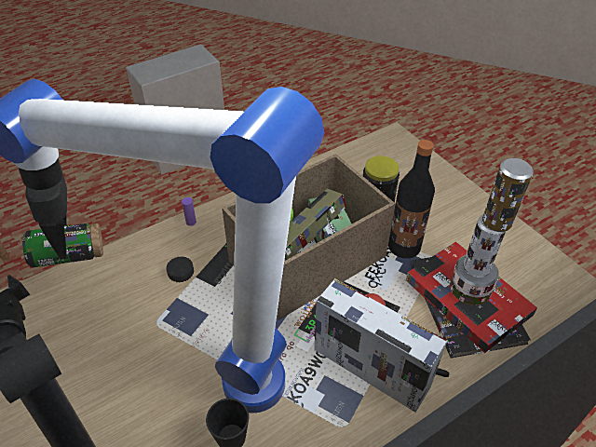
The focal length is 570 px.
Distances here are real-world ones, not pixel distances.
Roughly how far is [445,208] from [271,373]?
0.640 m

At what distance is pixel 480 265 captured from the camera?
1.089 m

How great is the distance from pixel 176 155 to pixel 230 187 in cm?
8.8

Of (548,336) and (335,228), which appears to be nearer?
(548,336)

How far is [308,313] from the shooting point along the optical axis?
119.9cm

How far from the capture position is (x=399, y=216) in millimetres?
1227

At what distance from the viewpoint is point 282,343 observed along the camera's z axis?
1.009m

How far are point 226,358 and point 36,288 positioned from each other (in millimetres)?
539

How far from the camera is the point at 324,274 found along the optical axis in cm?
118.5

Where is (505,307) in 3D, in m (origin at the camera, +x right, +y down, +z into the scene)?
(0.421, 0.171, 1.154)

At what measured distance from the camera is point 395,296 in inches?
48.40

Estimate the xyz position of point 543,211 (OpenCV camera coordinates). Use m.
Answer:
(1.021, -0.048, 2.364)

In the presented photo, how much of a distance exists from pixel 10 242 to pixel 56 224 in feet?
4.775

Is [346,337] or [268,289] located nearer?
[268,289]

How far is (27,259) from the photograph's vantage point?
1034 millimetres

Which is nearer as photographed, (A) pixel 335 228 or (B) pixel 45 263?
(B) pixel 45 263

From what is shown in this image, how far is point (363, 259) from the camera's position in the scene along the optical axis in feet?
4.101
